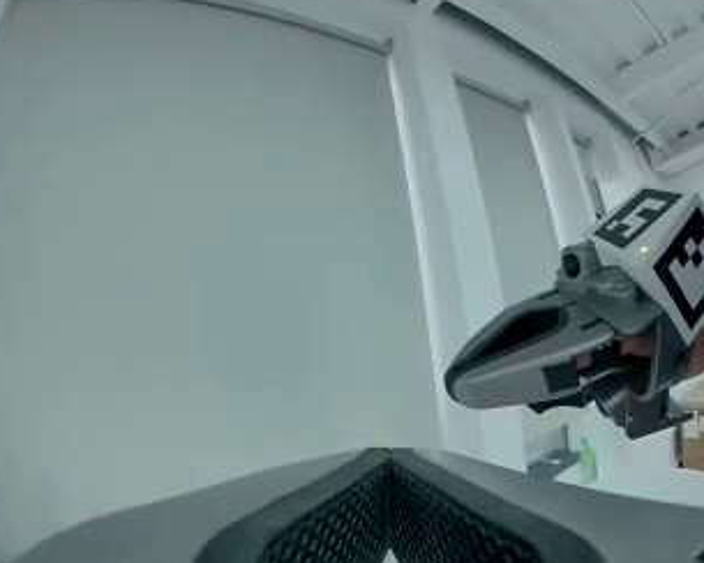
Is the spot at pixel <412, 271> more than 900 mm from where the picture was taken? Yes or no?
Yes.
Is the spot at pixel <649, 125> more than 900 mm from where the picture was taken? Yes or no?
Yes.
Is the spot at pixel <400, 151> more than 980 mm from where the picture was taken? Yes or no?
Yes.
